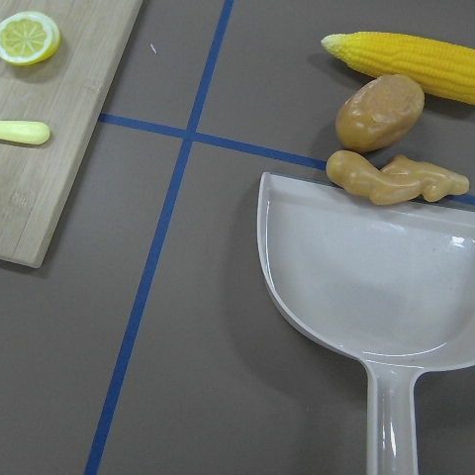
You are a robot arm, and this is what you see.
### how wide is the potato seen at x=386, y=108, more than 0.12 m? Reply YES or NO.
NO.

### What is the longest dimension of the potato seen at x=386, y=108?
0.087 m.

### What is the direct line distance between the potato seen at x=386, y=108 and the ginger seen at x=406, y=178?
0.066 m.

